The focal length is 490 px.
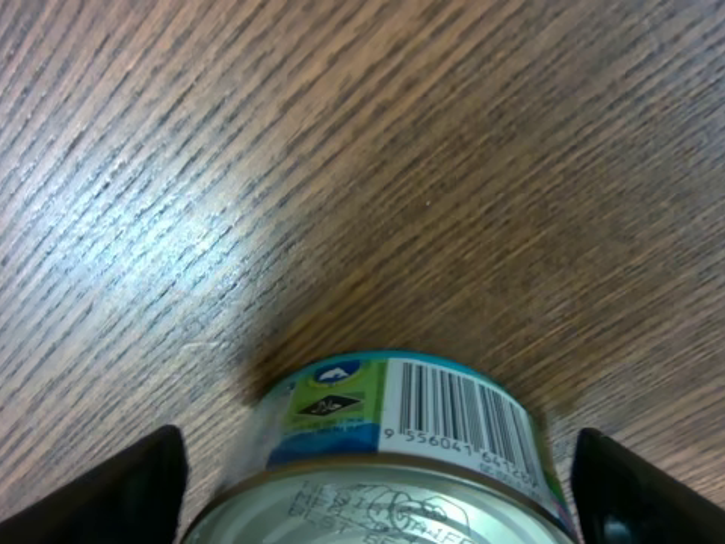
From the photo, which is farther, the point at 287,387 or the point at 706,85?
the point at 287,387

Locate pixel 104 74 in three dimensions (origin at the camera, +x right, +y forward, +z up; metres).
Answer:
(-0.047, 0.090, 0.036)

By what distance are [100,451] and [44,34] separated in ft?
0.317

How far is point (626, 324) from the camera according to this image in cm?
9.5

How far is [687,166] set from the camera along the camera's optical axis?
83 millimetres

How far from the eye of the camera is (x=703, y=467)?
106 millimetres

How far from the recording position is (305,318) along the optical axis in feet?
0.340

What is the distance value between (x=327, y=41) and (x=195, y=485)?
11.1 cm

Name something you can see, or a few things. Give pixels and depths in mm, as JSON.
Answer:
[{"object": "can", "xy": [384, 440], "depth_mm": 79}, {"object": "barcode", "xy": [455, 408], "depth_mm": 87}]

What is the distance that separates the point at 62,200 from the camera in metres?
0.100

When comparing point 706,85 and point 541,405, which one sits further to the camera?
point 541,405

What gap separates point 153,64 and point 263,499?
0.251 feet

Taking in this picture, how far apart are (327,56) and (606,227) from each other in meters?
0.059

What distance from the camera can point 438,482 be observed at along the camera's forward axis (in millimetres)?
74

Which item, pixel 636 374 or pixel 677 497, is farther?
pixel 636 374

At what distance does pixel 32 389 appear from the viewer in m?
0.121

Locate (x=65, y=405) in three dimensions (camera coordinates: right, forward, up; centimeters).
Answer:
(-7.3, 12.2, -3.3)

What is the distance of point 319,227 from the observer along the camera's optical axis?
9.5 cm
